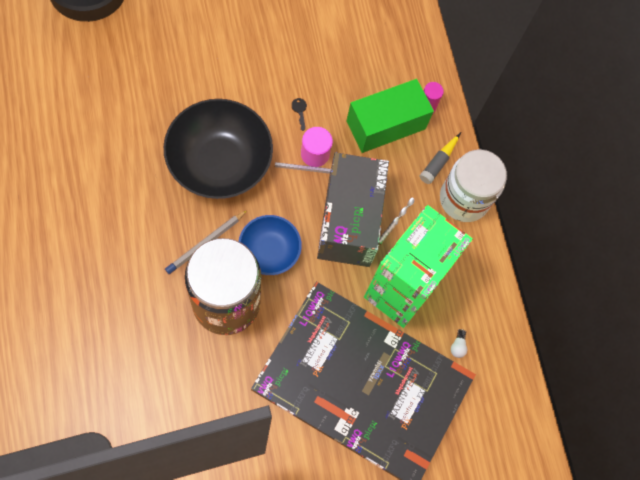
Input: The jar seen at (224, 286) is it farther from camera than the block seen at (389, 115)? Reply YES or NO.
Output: NO.
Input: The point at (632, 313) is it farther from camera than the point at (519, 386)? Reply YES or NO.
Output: YES.
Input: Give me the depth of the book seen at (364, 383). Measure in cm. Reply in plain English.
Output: About 104.9cm.
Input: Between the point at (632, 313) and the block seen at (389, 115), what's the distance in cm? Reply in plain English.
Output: Close to 67.7cm.
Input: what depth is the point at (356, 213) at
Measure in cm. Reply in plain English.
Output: I'd say 105.0cm.
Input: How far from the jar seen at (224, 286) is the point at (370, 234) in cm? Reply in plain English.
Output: My estimate is 20.4cm.
